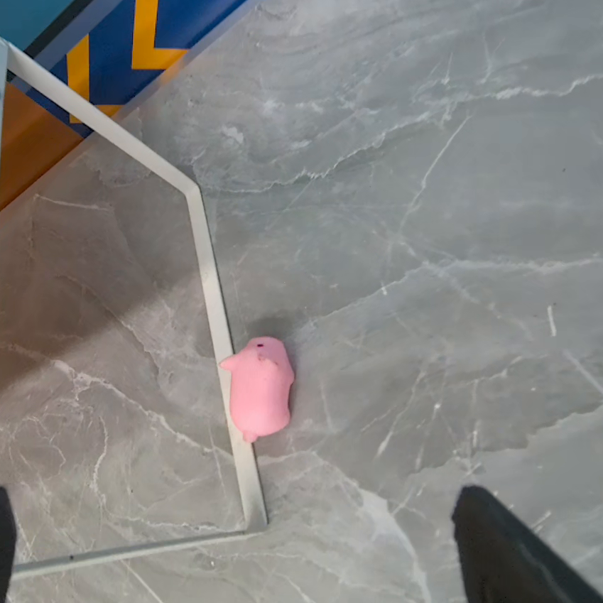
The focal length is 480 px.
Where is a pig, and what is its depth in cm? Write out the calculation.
Location: (261, 390)
Endpoints: (229, 399), (295, 375)
Size in the image = √((295 - 229)² + (399 - 375)²) = 70 px
True size ≈ 3.5 cm
Distance from the camera = focal length × true size / size in the image = 480 × 3.5 / 70 = 24.0 cm
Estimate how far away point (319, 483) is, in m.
0.23
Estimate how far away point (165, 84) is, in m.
0.43
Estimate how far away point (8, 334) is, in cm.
40.7
